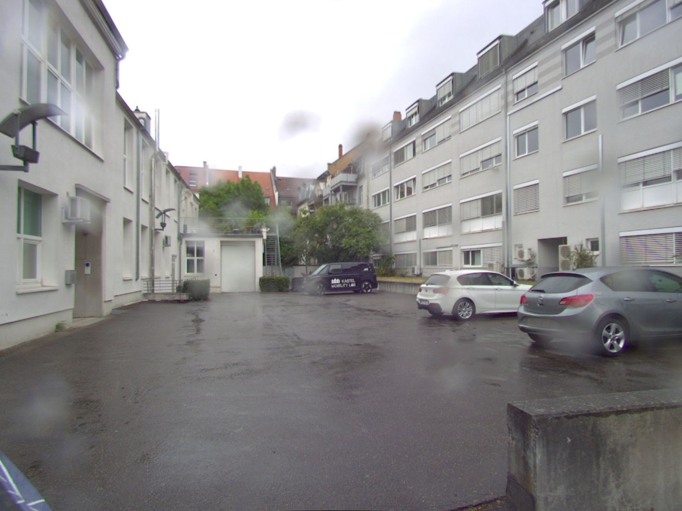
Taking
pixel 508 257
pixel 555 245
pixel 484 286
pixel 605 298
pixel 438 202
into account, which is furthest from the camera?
pixel 438 202

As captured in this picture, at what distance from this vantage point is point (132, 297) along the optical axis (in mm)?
18343

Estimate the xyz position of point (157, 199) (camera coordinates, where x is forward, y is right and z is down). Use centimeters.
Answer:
(2349, -1018, -304)

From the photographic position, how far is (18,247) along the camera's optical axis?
28.7ft

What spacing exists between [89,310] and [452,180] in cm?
2392

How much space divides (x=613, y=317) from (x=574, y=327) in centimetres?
71

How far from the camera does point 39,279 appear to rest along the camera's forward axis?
31.5 ft

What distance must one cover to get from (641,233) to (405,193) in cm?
2146

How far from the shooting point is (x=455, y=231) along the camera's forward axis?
2938 centimetres

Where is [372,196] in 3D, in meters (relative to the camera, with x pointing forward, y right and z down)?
(43.79, 3.26, -5.95)

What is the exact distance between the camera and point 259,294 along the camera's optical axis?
28.6 m

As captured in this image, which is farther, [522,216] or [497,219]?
[497,219]

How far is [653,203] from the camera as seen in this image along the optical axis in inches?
660

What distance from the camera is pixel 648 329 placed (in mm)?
7308

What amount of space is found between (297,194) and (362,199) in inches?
1286

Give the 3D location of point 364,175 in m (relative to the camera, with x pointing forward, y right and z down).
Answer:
(44.66, 2.51, -8.22)

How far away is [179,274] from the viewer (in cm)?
2916

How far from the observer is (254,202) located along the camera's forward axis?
61101 mm

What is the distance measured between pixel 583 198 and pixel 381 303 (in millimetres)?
10532

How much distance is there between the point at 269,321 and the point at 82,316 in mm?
5602

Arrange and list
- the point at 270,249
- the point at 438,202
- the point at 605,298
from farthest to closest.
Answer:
1. the point at 270,249
2. the point at 438,202
3. the point at 605,298

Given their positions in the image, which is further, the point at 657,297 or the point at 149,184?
the point at 149,184

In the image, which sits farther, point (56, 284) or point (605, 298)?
point (56, 284)
